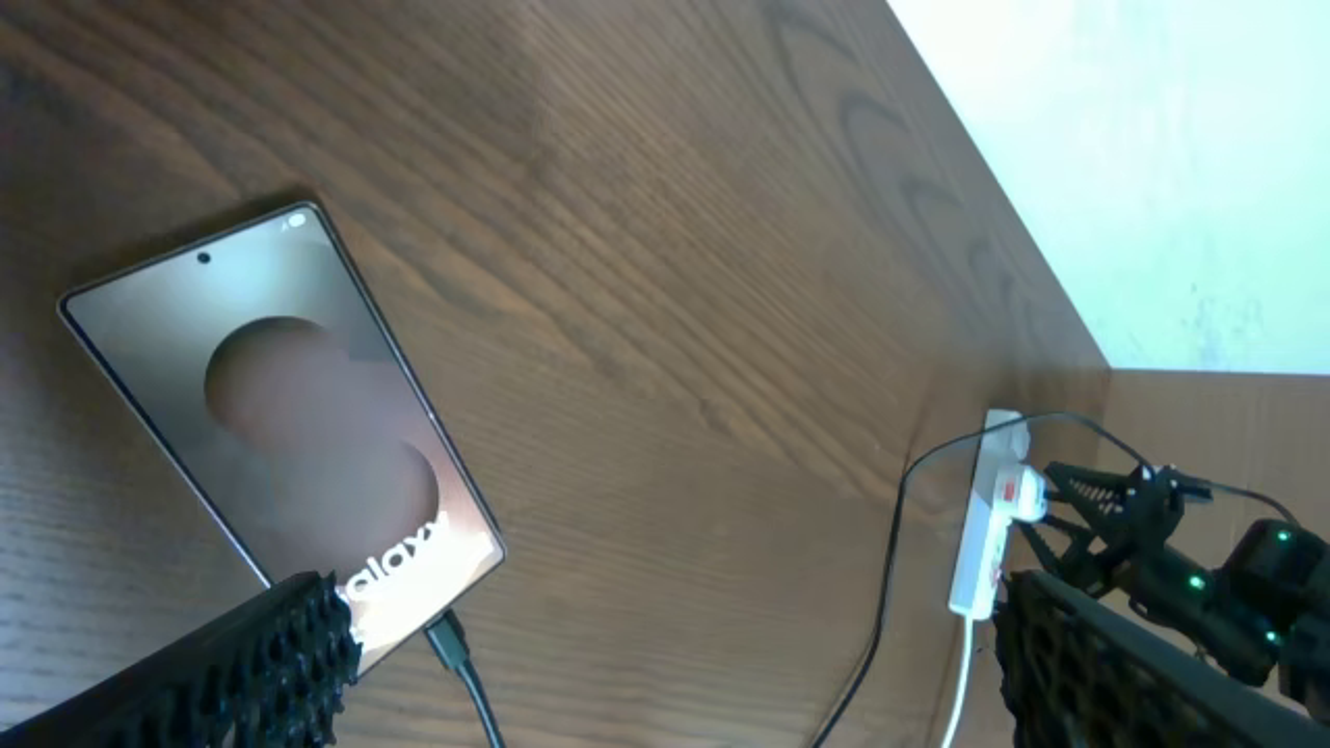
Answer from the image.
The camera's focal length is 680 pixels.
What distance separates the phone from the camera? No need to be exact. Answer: ~0.21 m
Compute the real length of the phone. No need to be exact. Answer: ~0.16 m
